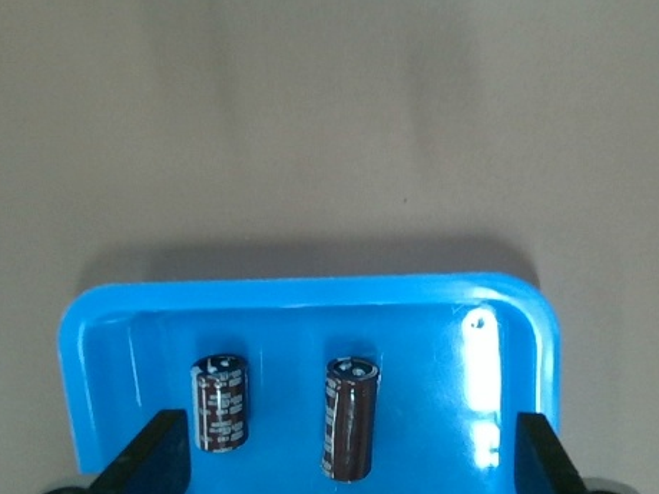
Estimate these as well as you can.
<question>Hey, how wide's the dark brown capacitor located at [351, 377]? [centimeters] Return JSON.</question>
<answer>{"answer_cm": 2.5}</answer>
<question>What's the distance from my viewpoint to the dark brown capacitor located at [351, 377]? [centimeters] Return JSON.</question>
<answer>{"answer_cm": 29.2}</answer>
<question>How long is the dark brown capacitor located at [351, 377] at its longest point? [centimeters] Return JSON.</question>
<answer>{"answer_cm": 6.5}</answer>
